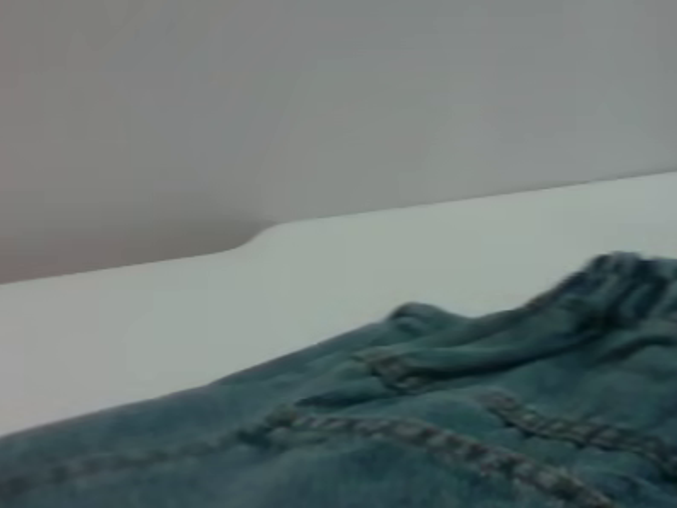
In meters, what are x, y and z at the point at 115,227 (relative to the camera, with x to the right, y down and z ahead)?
(-0.098, -0.012, 0.455)

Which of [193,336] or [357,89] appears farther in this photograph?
[357,89]

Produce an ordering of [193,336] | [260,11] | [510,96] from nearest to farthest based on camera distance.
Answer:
[193,336], [260,11], [510,96]

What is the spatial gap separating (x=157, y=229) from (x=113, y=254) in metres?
0.024

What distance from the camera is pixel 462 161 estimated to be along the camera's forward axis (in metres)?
0.591

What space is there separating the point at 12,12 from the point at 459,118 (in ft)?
0.866

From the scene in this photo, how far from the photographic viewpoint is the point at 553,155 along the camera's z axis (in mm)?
642

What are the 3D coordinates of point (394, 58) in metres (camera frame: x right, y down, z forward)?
(0.029, -0.100, 0.531)

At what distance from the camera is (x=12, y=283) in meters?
0.417

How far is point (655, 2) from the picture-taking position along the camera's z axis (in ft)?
2.155

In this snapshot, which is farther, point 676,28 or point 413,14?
point 676,28

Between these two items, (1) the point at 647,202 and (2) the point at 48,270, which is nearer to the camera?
(2) the point at 48,270

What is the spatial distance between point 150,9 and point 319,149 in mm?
120

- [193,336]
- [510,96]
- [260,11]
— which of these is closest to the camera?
[193,336]

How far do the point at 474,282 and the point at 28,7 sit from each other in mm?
223

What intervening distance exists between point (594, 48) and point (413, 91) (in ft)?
0.485

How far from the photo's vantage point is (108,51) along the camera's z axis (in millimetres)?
426

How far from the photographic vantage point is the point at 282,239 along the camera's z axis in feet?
1.650

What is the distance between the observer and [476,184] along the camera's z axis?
1.989 ft

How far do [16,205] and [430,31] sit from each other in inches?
9.27

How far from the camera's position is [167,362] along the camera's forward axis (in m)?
0.358

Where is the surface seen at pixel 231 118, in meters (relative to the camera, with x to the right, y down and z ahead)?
(-0.049, -0.063, 0.477)

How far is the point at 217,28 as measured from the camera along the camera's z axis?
457 millimetres
